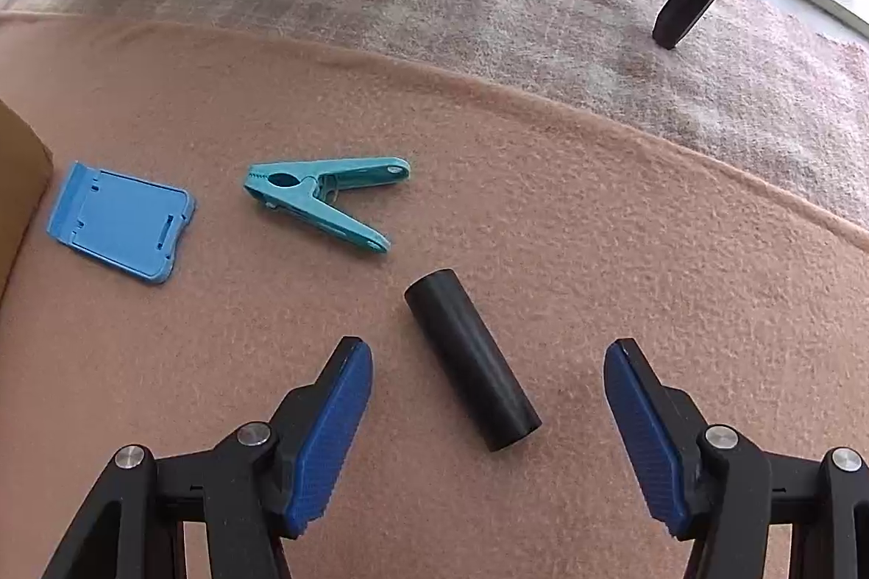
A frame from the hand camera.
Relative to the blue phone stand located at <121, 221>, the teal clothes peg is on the right in the image.
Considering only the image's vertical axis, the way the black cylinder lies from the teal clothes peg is down.
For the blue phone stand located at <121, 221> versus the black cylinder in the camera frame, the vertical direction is up.
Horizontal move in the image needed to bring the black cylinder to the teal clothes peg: left.
